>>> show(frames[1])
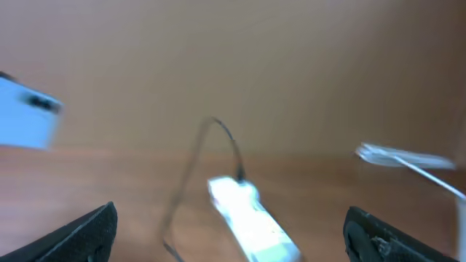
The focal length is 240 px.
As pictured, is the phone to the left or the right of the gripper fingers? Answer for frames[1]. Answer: Left.
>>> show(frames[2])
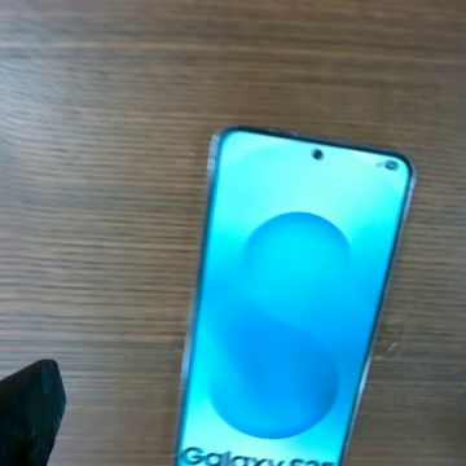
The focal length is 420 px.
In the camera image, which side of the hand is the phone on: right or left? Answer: Right.
